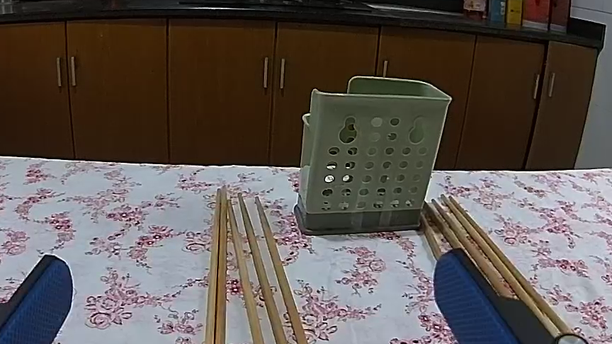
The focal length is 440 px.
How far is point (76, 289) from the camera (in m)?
0.306
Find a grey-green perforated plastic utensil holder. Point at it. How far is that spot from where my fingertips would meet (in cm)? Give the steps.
Where the fingertips would meet: at (252, 245), depth ~ 13.1 cm
Grey-green perforated plastic utensil holder: at (370, 139), depth ~ 37.8 cm
Forward = object depth - fingertip depth = 37.8 - 13.1 = 24.7 cm
Right of the fingertips ~ 10.4 cm
Down from the fingertips ~ -2.7 cm
Distance = sqrt(forward**2 + right**2 + down**2) = sqrt(24.7**2 + 10.4**2 + (-2.7)**2) = 26.9 cm
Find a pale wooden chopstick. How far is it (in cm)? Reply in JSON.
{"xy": [253, 245], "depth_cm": 38.1}
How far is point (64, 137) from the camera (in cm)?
155.7
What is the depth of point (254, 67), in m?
1.511
